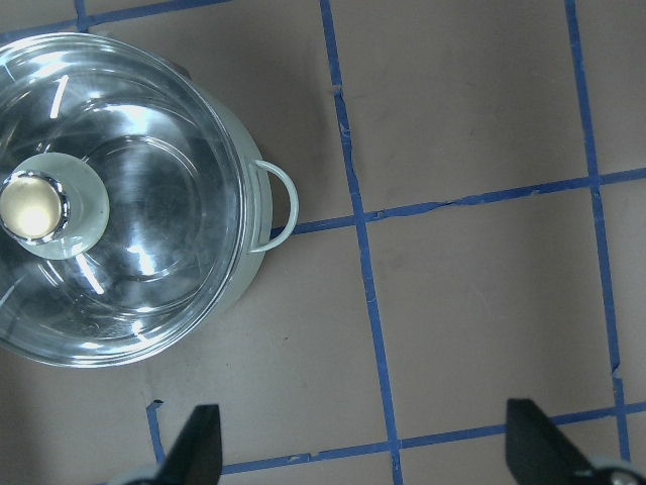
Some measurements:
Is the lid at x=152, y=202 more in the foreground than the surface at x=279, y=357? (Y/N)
Y
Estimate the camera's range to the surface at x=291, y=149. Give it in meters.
0.467m
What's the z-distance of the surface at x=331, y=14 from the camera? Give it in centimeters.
45.8cm
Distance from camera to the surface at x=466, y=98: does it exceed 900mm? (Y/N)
N
